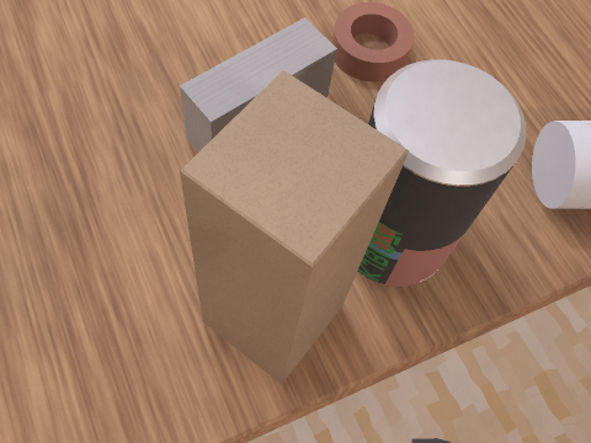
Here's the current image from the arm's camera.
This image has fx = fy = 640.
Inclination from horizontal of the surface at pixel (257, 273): 90°
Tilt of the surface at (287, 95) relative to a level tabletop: 0°
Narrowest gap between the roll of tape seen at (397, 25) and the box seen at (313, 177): 14.3 cm
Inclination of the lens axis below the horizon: 62°
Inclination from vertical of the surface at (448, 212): 0°
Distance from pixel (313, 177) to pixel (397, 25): 26.1 cm
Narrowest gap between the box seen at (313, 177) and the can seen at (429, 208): 2.1 cm
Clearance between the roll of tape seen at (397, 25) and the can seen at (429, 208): 8.4 cm
